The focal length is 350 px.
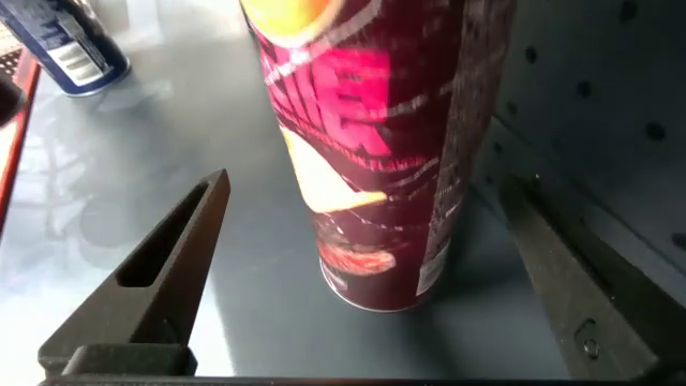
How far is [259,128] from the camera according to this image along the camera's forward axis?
26.5cm

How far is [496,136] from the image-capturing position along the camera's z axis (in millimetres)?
166

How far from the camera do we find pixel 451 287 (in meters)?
0.175

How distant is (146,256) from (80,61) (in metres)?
0.309

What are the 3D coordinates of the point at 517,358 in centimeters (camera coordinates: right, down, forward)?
(7.7, 7.3, 15.3)

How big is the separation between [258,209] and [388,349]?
4.43 inches

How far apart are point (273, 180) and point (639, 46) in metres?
0.190

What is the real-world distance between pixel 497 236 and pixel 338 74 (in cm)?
15.3

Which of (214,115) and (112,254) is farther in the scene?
(214,115)

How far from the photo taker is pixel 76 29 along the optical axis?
288 millimetres

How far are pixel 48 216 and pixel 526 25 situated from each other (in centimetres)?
30.4

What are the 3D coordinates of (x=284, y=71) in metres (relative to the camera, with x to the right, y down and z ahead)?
(-0.012, -0.026, 0.075)

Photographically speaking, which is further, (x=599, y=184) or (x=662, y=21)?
(x=599, y=184)

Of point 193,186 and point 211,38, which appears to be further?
point 211,38

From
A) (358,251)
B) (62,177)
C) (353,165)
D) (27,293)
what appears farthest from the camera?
(62,177)

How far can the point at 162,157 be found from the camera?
0.261 meters

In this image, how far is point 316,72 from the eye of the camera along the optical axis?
70 millimetres

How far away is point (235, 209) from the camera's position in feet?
0.732

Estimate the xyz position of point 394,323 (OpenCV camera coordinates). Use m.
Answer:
(0.026, 0.063, 0.169)

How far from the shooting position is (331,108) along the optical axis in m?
0.076

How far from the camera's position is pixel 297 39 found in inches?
2.59

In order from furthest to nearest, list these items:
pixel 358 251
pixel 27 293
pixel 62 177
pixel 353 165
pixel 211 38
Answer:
1. pixel 211 38
2. pixel 62 177
3. pixel 27 293
4. pixel 358 251
5. pixel 353 165

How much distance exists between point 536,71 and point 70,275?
26.9 centimetres
